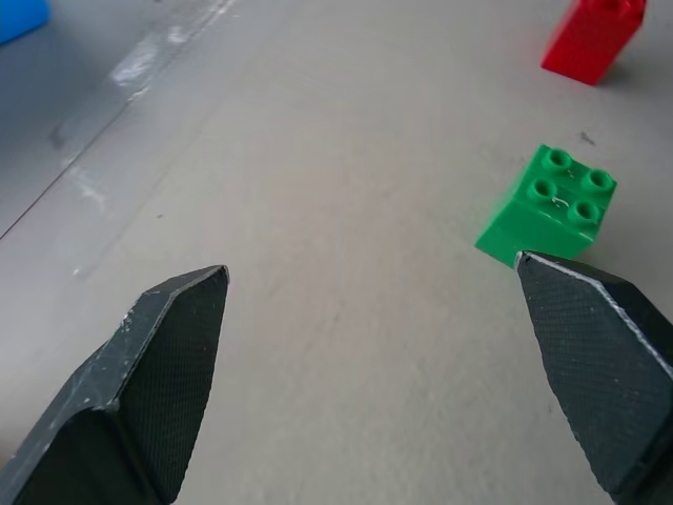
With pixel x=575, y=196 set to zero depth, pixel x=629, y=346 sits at -80 millimetres.
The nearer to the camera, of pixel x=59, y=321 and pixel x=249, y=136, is pixel x=59, y=321.
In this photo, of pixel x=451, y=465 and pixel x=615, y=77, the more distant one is pixel x=615, y=77.
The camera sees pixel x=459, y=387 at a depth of 145 millimetres.
